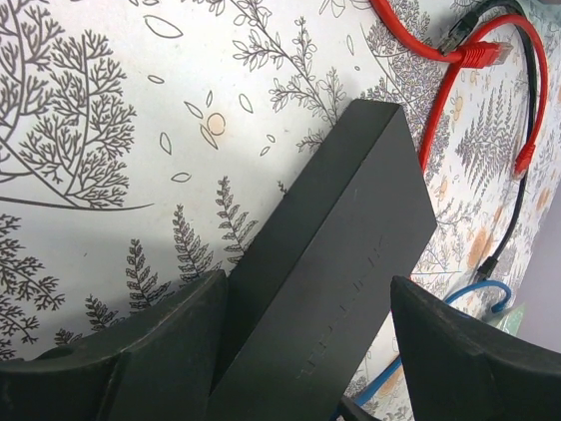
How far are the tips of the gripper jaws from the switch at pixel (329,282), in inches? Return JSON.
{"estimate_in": 0.8}
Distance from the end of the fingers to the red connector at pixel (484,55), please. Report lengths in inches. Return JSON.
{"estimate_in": 7.0}
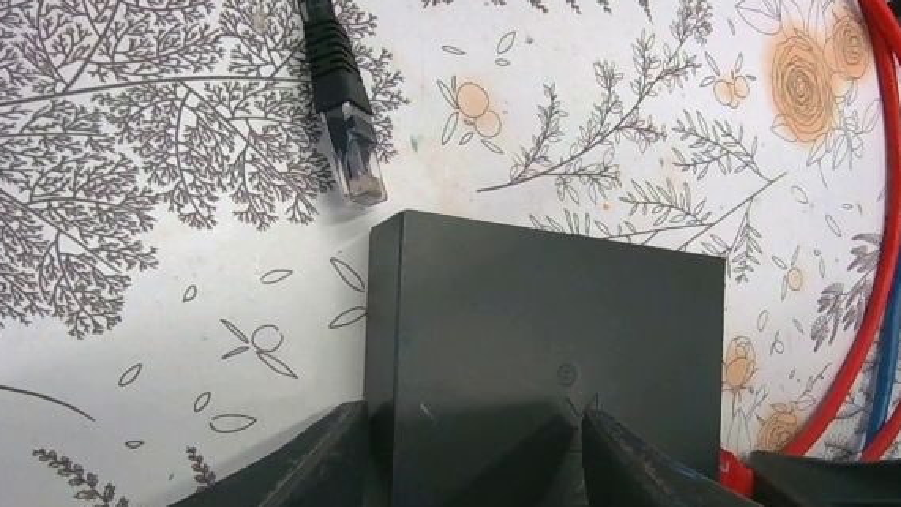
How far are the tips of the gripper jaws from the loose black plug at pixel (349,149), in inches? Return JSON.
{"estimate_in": 2.7}
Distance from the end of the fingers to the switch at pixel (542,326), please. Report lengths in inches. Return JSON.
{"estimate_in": 1.1}
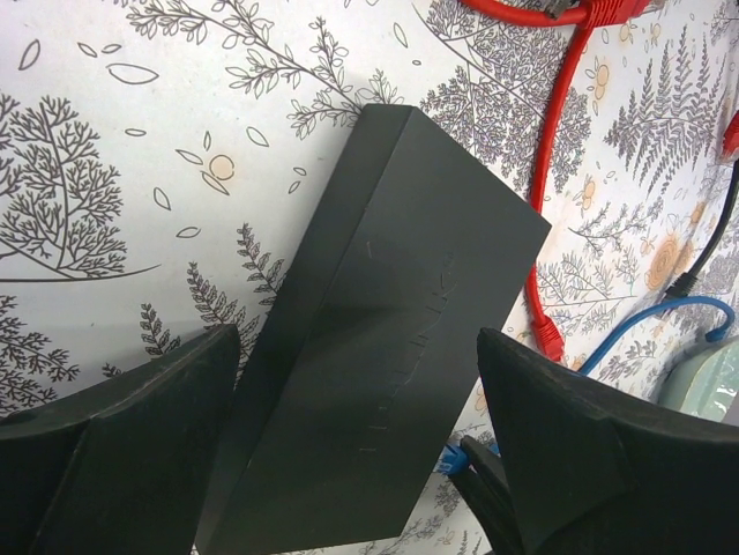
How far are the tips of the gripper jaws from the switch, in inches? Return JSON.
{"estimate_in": 0.6}
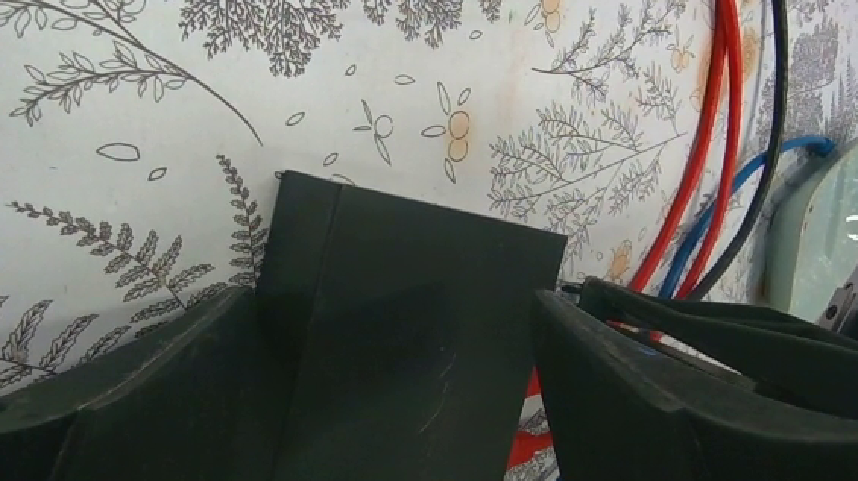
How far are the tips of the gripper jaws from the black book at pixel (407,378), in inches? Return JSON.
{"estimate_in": 1.0}
